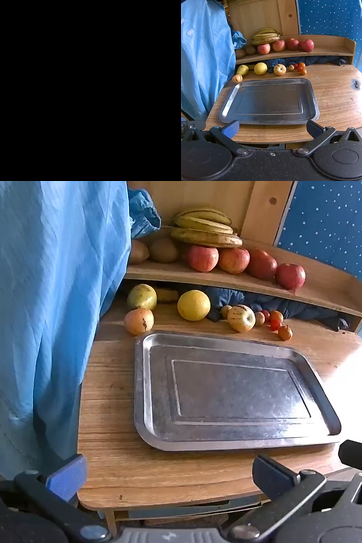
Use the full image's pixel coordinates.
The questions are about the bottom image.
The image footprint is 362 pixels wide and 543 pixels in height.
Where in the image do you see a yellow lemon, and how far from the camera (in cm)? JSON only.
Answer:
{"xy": [193, 305], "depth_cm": 44.4}

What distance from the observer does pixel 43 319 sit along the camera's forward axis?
0.238 meters

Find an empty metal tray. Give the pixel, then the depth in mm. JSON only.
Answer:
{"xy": [147, 396], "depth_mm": 311}

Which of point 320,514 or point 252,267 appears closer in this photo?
point 320,514

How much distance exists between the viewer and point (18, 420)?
275 mm

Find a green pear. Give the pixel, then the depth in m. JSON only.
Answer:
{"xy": [142, 297], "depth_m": 0.424}

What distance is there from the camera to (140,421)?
274 millimetres

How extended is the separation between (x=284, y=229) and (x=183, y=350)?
0.398 meters

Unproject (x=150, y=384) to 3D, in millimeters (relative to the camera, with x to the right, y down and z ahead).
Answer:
(-39, 29, 337)

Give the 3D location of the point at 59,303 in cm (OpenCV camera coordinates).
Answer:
(-15.1, -7.7, 29.7)

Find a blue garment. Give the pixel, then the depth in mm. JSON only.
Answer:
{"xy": [3, 291], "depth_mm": 217}

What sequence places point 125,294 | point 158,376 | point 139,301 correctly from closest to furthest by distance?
point 158,376 < point 139,301 < point 125,294

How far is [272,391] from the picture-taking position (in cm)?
37.7

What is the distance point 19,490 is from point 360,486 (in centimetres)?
12.5

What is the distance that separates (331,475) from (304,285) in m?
0.469

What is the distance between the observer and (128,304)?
434 millimetres

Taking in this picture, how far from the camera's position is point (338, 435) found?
0.311m

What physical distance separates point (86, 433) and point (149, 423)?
2.87 inches

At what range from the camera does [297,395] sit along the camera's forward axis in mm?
377

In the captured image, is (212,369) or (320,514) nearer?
(320,514)

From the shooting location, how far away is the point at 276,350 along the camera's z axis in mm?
440
